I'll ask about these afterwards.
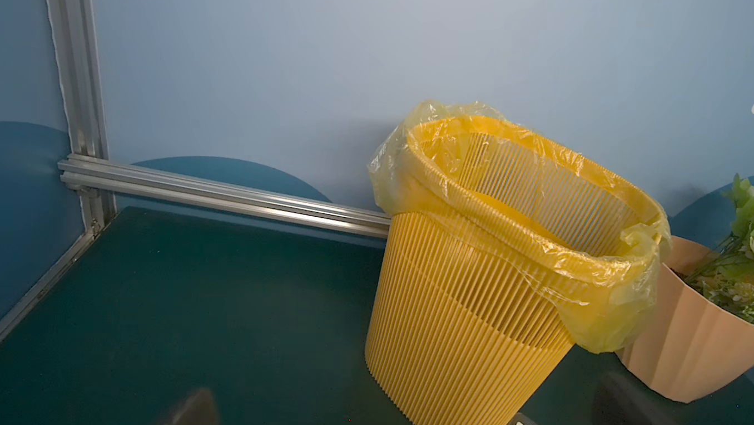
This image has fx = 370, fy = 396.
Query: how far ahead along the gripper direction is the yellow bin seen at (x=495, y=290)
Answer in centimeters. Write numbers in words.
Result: nineteen centimetres
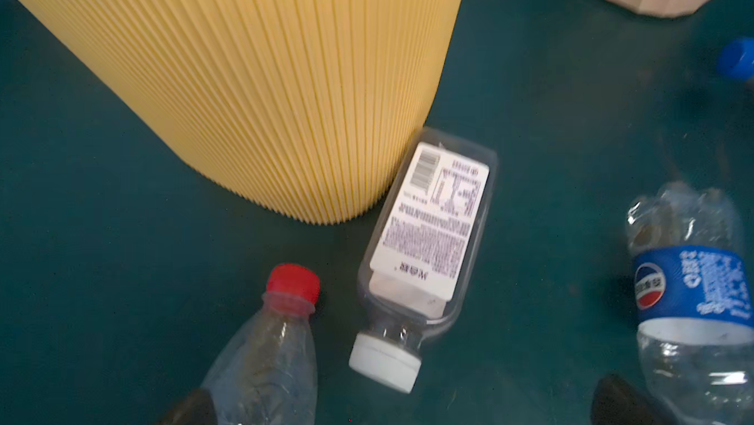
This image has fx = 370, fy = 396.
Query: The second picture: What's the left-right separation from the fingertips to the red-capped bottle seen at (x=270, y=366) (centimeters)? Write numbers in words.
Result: left: six centimetres
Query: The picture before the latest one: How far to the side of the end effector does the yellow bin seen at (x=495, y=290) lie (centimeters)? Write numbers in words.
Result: right: nine centimetres
